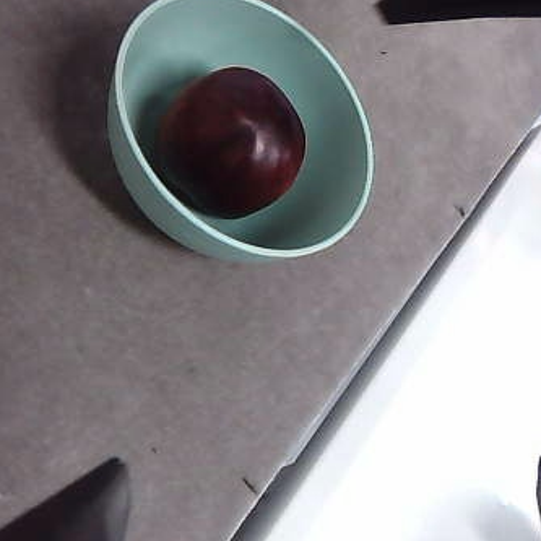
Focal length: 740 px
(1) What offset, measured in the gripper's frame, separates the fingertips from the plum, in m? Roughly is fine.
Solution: 0.04 meters to the left / 0.03 meters up / 0.20 meters forward
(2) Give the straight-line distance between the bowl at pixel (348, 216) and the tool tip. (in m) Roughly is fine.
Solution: ~0.21 meters
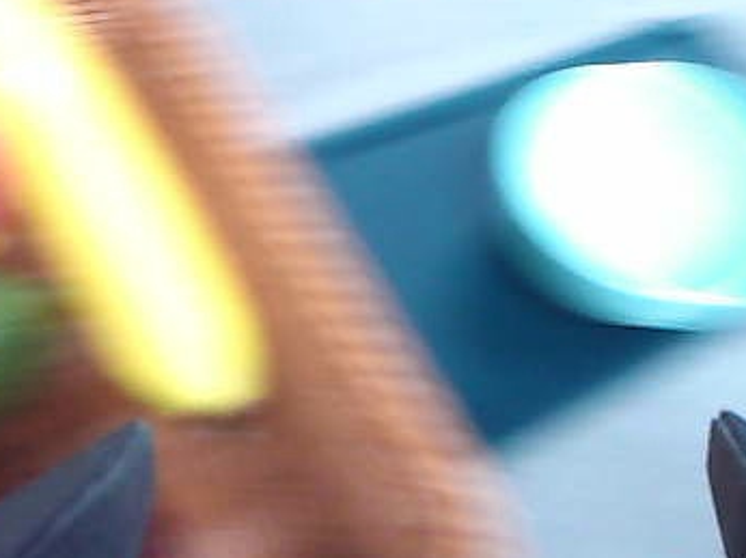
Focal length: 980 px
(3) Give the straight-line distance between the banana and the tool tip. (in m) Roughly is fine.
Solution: ~0.24 meters
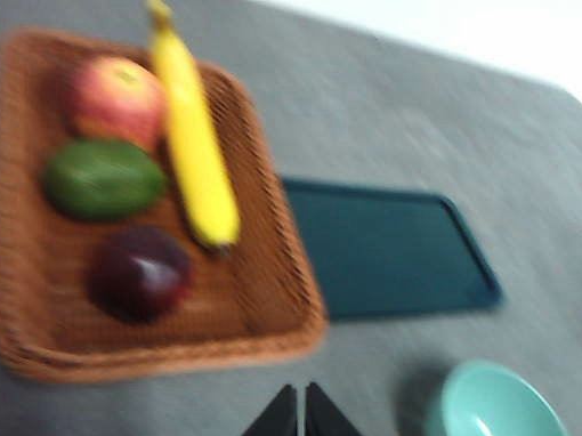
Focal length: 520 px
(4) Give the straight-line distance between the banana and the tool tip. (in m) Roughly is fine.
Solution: ~0.33 meters
